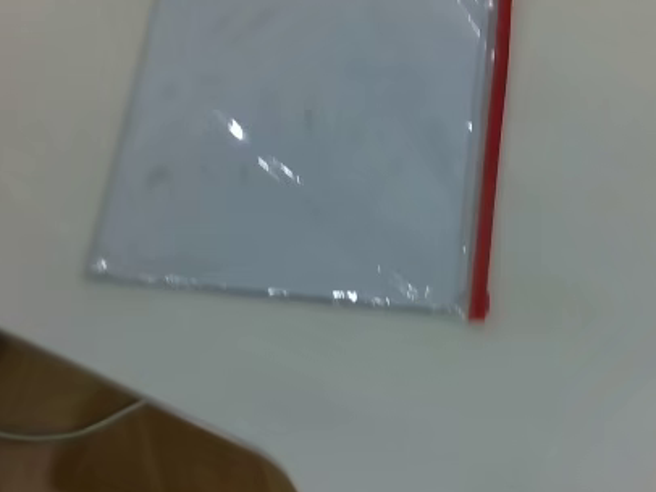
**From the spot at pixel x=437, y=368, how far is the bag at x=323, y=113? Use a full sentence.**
Taking depth into account, the spot at pixel x=437, y=368 and the bag at x=323, y=113 are 178 mm apart.

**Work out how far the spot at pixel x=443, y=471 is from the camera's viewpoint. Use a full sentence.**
The spot at pixel x=443, y=471 is at a depth of 508 mm.

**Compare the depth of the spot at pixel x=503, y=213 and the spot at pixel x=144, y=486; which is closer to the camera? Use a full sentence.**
Out of the spot at pixel x=503, y=213 and the spot at pixel x=144, y=486, closest to the camera is the spot at pixel x=503, y=213.

